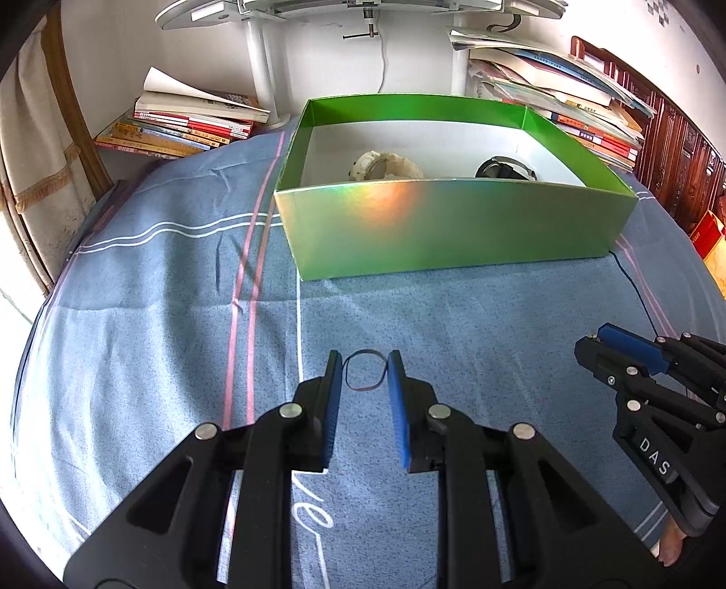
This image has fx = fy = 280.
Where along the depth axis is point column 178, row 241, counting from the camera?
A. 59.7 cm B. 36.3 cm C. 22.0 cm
C
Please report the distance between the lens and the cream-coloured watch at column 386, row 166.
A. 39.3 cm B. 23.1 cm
B
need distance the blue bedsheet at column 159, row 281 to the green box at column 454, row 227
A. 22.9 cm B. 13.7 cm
A
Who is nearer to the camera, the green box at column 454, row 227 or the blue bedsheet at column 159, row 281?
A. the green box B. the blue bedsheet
A
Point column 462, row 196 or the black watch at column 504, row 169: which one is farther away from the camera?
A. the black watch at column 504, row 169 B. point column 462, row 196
A
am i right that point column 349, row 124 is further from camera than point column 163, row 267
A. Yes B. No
A
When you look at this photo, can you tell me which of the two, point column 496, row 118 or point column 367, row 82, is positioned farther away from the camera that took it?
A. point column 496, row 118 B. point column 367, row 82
B
